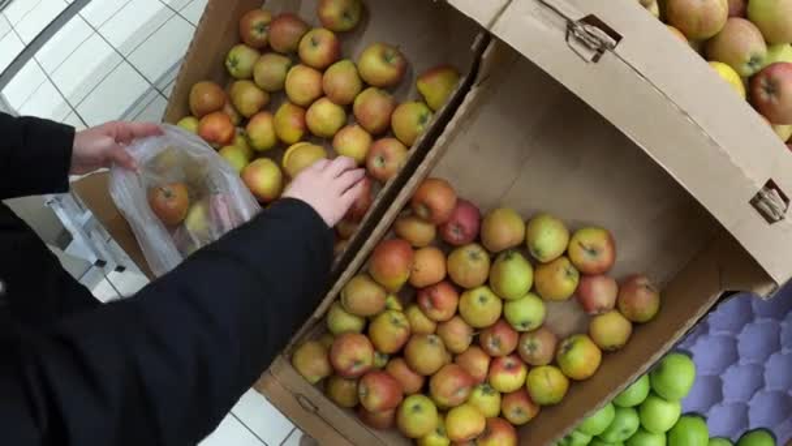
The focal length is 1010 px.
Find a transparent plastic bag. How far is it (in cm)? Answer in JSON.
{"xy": [201, 185], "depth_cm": 139.3}
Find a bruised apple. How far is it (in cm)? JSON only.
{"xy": [391, 264], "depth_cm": 135.9}
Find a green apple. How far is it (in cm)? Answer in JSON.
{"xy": [511, 275], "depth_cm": 138.8}
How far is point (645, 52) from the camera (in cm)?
104.3
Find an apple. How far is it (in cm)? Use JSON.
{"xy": [739, 47], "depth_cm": 129.1}
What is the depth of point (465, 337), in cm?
143.6
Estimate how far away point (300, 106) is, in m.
1.489
